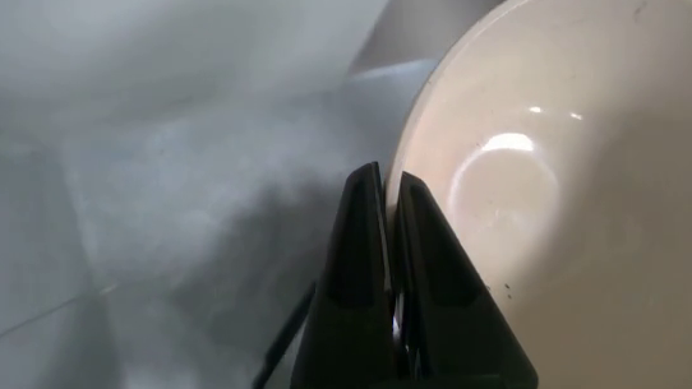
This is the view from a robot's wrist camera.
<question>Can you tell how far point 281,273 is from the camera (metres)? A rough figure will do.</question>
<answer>0.72 metres</answer>
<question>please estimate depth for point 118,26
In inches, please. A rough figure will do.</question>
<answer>10 inches</answer>
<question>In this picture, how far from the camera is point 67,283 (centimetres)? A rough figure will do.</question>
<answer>59 centimetres</answer>
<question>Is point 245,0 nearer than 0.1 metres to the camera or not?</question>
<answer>nope</answer>
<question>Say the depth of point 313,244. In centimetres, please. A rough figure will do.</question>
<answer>73 centimetres</answer>
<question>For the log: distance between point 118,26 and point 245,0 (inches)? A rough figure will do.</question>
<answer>3 inches</answer>
